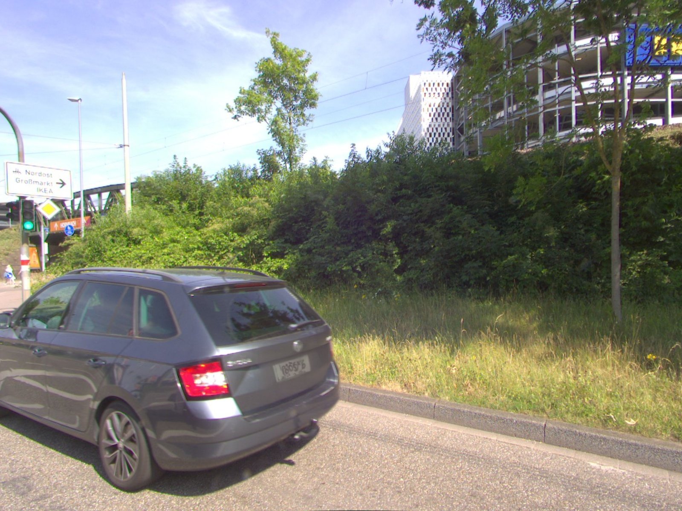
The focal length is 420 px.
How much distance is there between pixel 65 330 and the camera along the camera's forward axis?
337 centimetres

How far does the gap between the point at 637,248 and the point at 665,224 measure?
2.95 ft

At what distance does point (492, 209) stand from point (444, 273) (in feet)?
15.2

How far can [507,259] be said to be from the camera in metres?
10.0

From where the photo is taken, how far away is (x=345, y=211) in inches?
496

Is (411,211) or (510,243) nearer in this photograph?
(510,243)

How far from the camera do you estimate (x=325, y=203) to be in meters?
13.0

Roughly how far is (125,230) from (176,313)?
17.7m

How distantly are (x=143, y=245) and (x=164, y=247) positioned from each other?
845 mm

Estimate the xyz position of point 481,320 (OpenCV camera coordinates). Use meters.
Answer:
(2.57, 1.15, 7.53)

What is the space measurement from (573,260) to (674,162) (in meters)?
4.37

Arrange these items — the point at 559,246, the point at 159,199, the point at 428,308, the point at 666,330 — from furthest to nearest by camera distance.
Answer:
the point at 159,199, the point at 559,246, the point at 428,308, the point at 666,330

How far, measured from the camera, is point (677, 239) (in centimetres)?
951

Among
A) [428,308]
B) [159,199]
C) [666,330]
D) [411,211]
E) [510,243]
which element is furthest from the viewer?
[159,199]

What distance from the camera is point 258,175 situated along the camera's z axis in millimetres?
21273

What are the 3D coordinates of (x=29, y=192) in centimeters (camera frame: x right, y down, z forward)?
(-839, -163, 1163)

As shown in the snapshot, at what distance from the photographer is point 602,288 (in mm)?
9010

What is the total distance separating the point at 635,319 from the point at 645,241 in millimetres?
3999

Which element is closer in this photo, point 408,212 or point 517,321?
point 517,321

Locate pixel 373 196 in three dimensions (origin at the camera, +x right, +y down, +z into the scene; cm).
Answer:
(99, -172, 1268)

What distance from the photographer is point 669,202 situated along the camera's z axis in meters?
10.1

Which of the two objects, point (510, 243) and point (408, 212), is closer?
point (510, 243)

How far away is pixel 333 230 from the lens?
458 inches
